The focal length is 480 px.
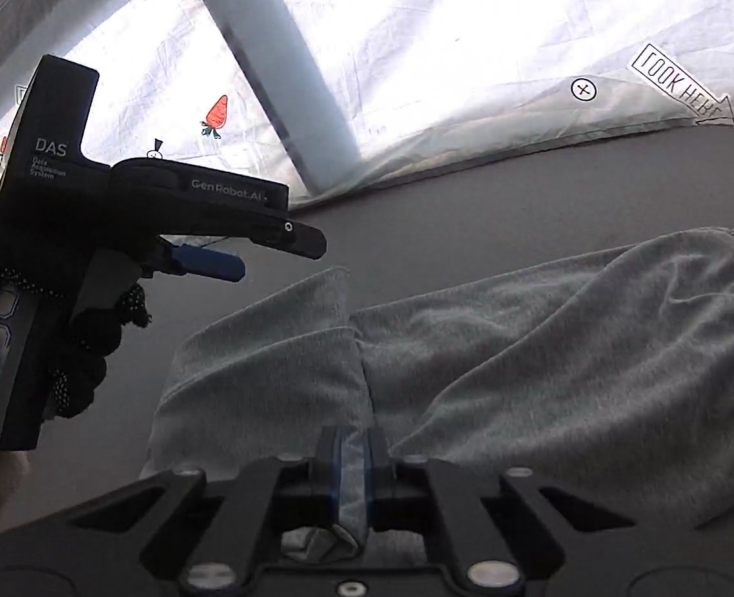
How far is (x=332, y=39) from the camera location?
46.4 centimetres

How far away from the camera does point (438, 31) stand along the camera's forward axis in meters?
0.444

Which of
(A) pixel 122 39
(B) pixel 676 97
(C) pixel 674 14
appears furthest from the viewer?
(A) pixel 122 39

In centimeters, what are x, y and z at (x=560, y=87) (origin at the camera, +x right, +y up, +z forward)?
(22.0, 24.2, 47.9)

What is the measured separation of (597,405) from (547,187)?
26.8cm

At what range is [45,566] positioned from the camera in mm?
47

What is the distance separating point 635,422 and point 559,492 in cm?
17.5

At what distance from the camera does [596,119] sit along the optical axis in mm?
472

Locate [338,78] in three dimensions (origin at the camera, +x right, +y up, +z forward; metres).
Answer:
(-0.031, 0.247, 0.497)

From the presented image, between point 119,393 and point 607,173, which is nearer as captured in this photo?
point 607,173

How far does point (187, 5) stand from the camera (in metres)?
0.449

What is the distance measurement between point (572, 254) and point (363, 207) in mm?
268

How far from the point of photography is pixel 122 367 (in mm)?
522

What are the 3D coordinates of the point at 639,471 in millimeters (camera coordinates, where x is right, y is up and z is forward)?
(142, -88, 208)

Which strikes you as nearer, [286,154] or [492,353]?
[492,353]

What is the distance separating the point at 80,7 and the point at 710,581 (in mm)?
710

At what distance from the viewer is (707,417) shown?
19.6 cm

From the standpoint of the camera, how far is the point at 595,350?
27.4cm

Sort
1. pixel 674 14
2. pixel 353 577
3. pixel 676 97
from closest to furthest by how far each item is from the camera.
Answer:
1. pixel 353 577
2. pixel 674 14
3. pixel 676 97

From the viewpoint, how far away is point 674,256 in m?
0.289

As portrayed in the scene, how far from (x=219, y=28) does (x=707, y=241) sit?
1.717ft

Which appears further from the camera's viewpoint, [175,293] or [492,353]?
[175,293]

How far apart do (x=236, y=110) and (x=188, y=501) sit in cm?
55.7
